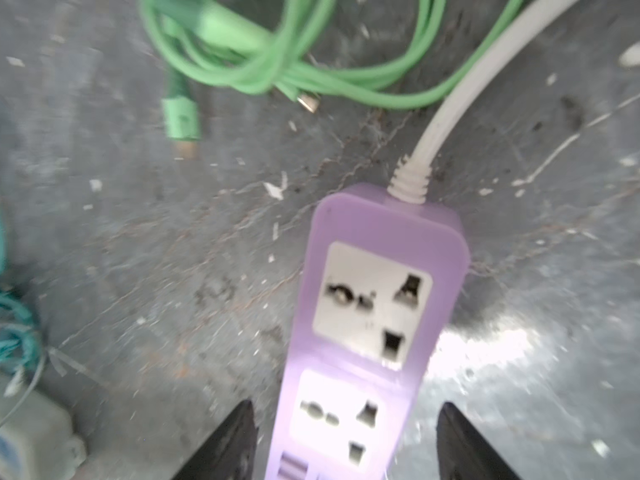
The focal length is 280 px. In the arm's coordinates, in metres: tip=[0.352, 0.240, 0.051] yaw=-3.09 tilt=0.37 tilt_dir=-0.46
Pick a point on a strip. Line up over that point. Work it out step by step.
Strip: pixel (376, 306)
Where the gripper would land: (353, 392)
Error right in the picture ≈ 0.008 m
Error up in the picture ≈ 0.034 m
Picture right, in the arm's axes = (cos(yaw), sin(yaw)) = (cos(-3.09), sin(-3.09)) = (-0.999, -0.052)
Picture up, in the arm's axes = (-sin(yaw), cos(yaw)) = (0.052, -0.999)
Move = error right × picture right + error up × picture up = 0.008 × (-0.999, -0.052) + 0.034 × (0.052, -0.999) = (-0.006, -0.034) m
Goal = tip + move = (0.352, 0.240) + (-0.006, -0.034) = (0.346, 0.206) m
Length of the move = √((-0.006)² + (-0.034)²) = 0.035 m
Lined up to begin with (within 0.02 m)? 0.035 ≥ 0.02, so no
